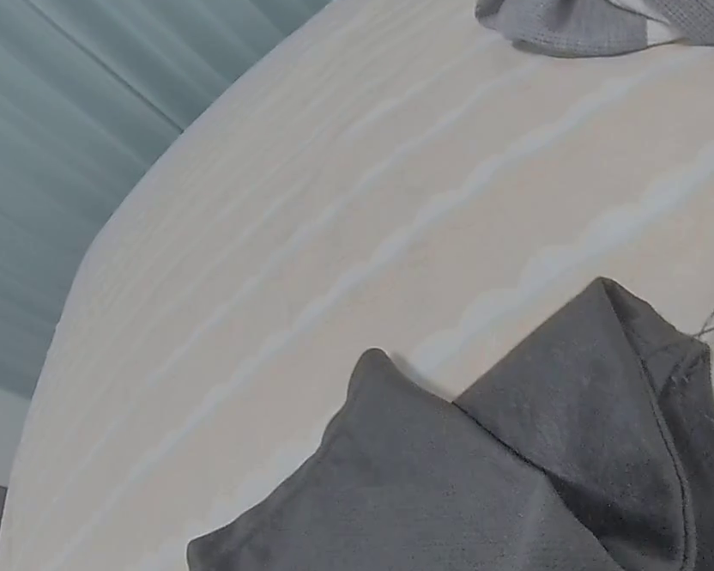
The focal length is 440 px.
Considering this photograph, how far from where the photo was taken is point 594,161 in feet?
0.582

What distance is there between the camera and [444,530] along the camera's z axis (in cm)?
11.8

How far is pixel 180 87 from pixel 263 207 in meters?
1.241

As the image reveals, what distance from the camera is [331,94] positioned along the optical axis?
47.1 cm

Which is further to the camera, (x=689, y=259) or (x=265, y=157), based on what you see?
(x=265, y=157)

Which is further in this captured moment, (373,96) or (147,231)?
(147,231)

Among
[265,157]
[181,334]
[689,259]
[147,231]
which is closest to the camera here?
[689,259]

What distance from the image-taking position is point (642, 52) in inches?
8.12

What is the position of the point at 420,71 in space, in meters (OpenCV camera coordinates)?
(0.040, -0.170, 0.355)

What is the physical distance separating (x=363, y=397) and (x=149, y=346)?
323 millimetres

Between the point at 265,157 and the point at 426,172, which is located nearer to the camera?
the point at 426,172

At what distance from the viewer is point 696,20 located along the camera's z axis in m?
0.173

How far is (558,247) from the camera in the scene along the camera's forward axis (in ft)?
0.533

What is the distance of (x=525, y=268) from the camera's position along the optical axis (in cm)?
16.7

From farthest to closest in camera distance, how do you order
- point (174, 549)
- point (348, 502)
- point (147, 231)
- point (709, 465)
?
point (147, 231) → point (174, 549) → point (348, 502) → point (709, 465)

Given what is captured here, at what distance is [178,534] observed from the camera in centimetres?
24.0

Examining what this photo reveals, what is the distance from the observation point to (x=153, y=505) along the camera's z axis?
10.96 inches

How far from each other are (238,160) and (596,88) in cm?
44.3

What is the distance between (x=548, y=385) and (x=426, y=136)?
0.201 meters

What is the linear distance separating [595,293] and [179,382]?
29.7cm

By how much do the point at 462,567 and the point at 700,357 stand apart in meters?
0.094

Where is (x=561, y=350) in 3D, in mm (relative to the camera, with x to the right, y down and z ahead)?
(60, 18, 123)

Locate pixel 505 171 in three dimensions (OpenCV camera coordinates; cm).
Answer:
(6.7, -5.7, 21.1)
